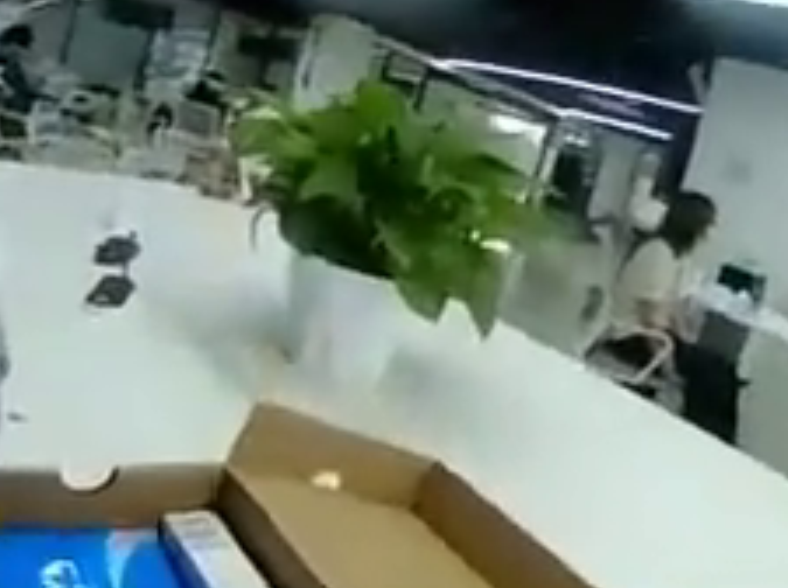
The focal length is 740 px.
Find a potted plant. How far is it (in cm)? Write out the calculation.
Location: (390, 201)
Endpoints: (293, 249), (526, 184)
Size in pixels = √((526 - 293)² + (249 - 184)²) = 242 px
Real size ≈ 26.1 cm
Distance from the camera = focal length · real size / size in pixels = 740 · 26.1 / 242 = 79.8 cm
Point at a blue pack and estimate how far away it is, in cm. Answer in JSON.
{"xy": [103, 582], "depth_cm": 30.9}
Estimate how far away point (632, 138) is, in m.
4.985
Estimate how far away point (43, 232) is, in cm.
111.9
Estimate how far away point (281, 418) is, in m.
0.405
